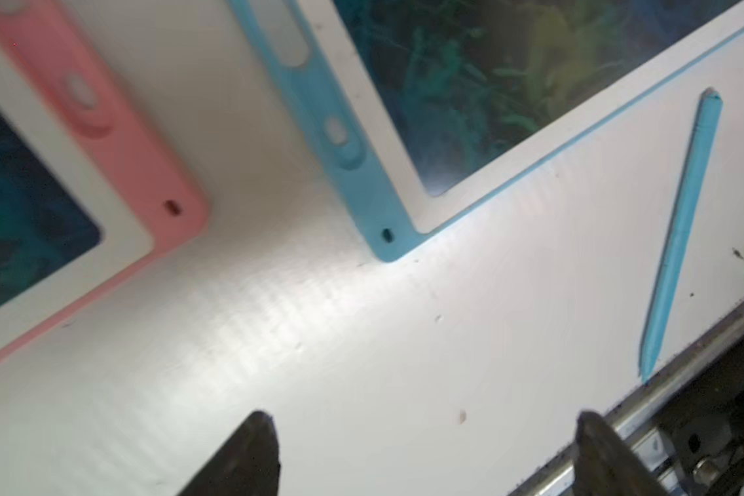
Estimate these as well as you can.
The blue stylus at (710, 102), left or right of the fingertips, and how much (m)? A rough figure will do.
Right by 0.11 m.

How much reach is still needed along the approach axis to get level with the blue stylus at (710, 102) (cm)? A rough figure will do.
~10 cm.

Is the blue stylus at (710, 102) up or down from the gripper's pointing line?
Up.

